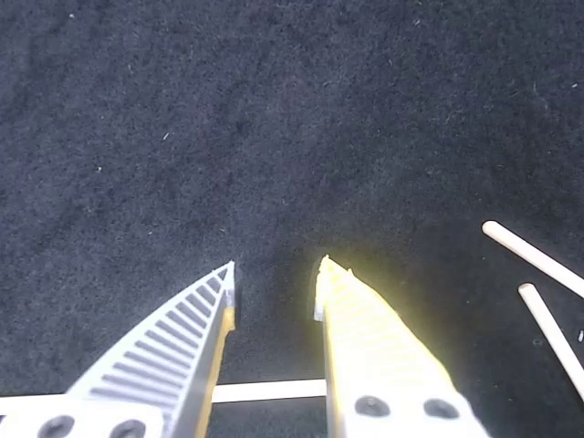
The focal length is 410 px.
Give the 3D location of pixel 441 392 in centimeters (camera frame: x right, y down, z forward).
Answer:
(3.0, 3.3, 7.7)

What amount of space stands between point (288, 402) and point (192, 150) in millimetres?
102

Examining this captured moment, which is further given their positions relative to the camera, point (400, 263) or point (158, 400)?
point (400, 263)

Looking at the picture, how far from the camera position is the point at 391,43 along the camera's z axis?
0.518ft

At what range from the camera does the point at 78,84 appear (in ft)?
0.504

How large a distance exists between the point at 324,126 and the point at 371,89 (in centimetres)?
2.3

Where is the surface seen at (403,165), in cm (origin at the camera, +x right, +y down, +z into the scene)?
(4.7, -1.8, 15.8)

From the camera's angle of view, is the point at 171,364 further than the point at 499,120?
No

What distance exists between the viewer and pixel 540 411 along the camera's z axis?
0.530ft

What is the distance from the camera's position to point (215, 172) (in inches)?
6.13

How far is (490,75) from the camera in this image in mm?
160

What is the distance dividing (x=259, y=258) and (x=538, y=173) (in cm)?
11.2

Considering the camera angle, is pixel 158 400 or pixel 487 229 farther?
pixel 487 229

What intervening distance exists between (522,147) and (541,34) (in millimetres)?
45

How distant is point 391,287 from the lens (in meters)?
0.159

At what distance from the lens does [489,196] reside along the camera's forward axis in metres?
0.160

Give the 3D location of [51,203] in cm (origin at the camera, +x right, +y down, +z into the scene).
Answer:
(-8.5, -0.4, 15.4)

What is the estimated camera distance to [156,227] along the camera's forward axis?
15.5 cm

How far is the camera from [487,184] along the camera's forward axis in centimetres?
16.0

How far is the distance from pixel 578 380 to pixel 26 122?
0.232m

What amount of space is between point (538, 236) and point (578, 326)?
39mm
